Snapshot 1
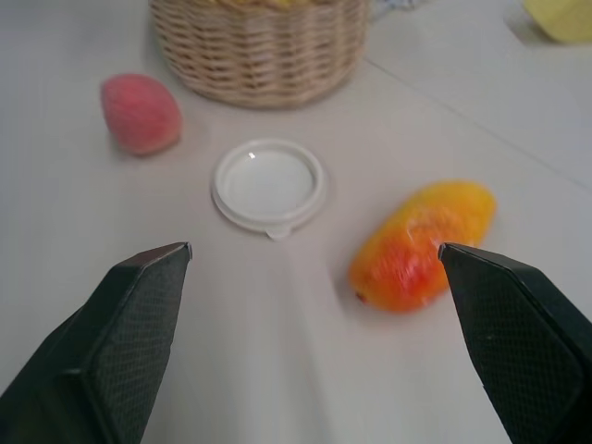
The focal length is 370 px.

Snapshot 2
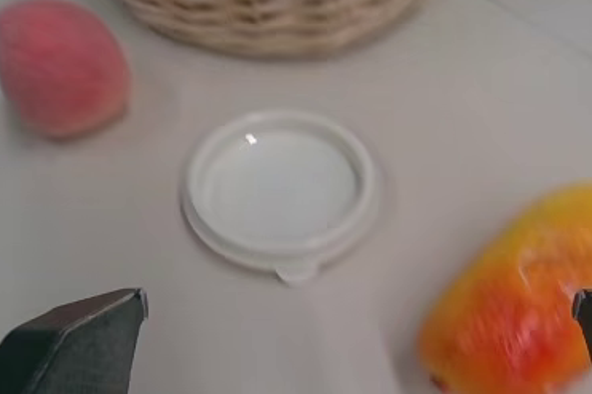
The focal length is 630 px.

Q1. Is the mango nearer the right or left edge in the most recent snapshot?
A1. right

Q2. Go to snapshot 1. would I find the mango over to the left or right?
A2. right

